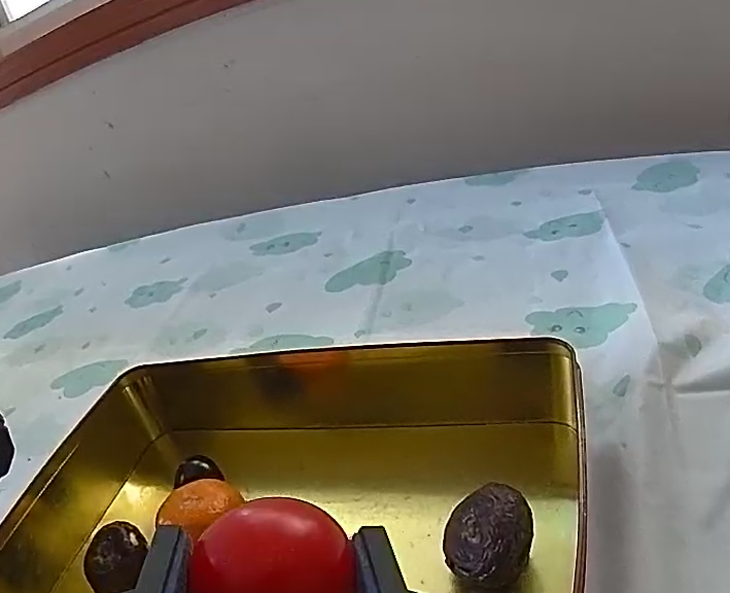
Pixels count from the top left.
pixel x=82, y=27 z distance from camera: 27.5 inches
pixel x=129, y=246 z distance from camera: 27.0 inches
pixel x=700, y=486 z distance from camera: 9.0 inches
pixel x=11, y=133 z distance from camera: 31.8 inches
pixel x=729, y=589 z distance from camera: 7.2 inches
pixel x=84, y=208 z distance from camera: 33.3 inches
